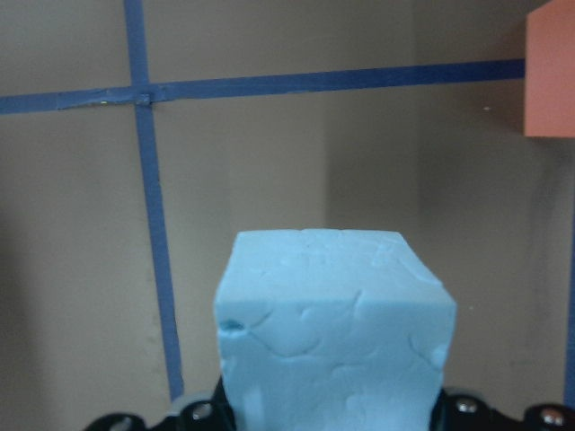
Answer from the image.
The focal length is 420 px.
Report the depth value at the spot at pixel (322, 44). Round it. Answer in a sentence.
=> In camera coordinates, the spot at pixel (322, 44) has a depth of 22 centimetres.
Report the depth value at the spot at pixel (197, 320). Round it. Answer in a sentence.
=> In camera coordinates, the spot at pixel (197, 320) has a depth of 26 centimetres.
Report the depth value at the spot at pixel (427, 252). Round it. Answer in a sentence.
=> In camera coordinates, the spot at pixel (427, 252) has a depth of 24 centimetres.
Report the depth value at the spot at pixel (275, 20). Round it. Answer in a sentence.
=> In camera coordinates, the spot at pixel (275, 20) has a depth of 22 centimetres.
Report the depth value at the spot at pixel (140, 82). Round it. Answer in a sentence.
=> In camera coordinates, the spot at pixel (140, 82) has a depth of 23 centimetres.
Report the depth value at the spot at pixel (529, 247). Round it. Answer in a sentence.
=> In camera coordinates, the spot at pixel (529, 247) has a depth of 24 centimetres.
